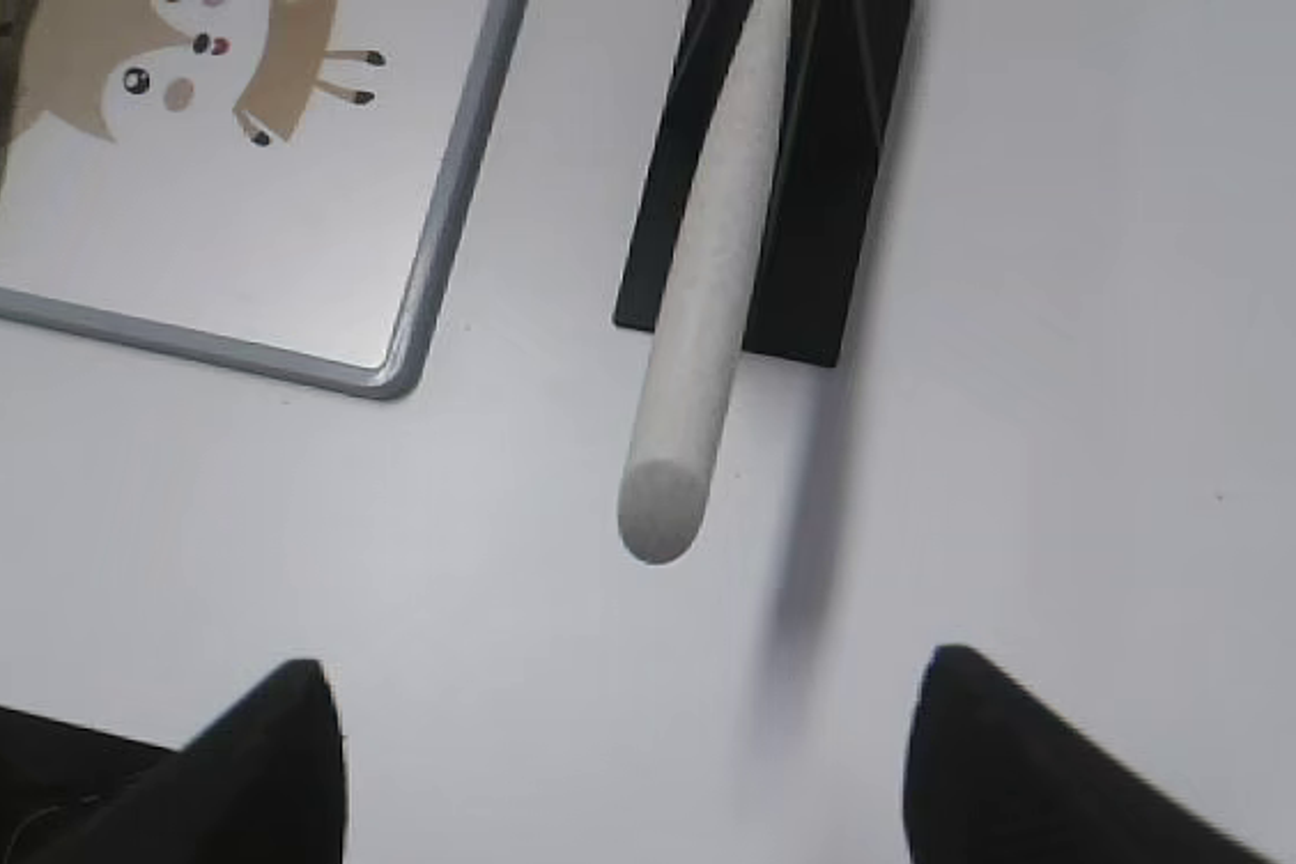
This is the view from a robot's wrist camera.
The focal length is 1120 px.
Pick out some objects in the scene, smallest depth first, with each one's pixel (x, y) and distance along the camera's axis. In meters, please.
1. white cylindrical rod: [697, 341], 0.228 m
2. black rectangular stand: [844, 58], 0.339 m

